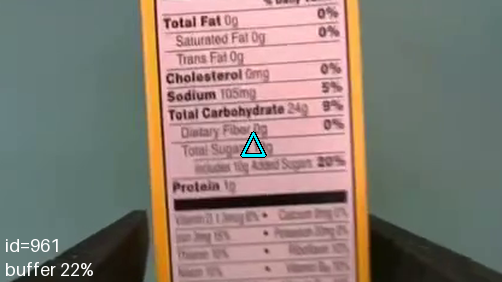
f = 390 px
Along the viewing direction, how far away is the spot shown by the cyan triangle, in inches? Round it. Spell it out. three inches
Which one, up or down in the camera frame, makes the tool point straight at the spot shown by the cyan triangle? up
